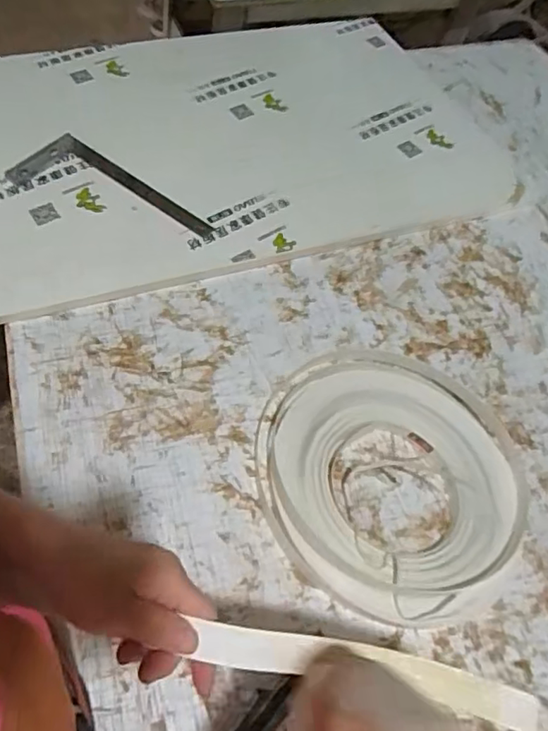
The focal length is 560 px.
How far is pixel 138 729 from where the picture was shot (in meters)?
0.516

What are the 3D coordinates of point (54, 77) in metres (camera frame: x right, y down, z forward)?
(-0.399, -0.525, 0.909)

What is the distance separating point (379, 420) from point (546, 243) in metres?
0.456

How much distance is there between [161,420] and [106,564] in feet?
0.986

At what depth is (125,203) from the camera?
29.92 inches

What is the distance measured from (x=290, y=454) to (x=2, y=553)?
35.8 centimetres

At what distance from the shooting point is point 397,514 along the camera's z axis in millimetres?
657

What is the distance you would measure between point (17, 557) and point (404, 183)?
0.803m

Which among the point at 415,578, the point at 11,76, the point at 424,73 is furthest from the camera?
the point at 424,73

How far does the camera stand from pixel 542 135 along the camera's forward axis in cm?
107.4

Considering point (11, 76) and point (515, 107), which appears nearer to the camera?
point (11, 76)

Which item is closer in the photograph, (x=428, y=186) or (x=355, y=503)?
(x=355, y=503)

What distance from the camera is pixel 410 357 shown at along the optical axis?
2.407 feet

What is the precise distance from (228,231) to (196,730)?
21.88 inches

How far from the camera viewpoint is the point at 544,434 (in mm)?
746

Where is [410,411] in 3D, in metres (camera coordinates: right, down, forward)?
(0.148, 0.044, 0.688)

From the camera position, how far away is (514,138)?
1.053 m

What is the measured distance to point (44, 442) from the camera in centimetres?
61.0

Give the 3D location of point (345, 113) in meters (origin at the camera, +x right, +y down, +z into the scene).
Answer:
(0.117, -0.437, 0.940)

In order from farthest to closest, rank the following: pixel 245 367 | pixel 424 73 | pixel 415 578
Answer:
1. pixel 424 73
2. pixel 245 367
3. pixel 415 578

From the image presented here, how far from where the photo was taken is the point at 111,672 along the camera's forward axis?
0.527 metres

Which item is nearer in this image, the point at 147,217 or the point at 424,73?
the point at 147,217

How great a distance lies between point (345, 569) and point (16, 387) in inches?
15.85
